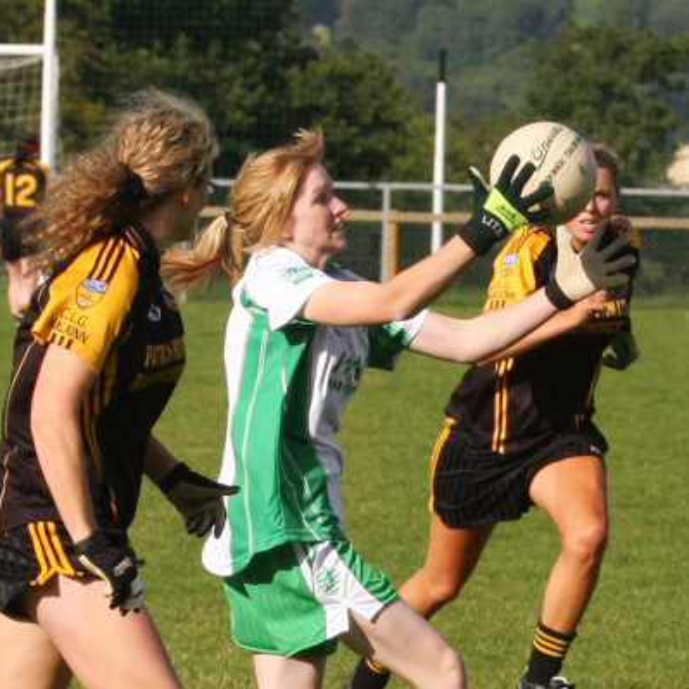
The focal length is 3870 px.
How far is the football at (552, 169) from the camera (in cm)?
932.0
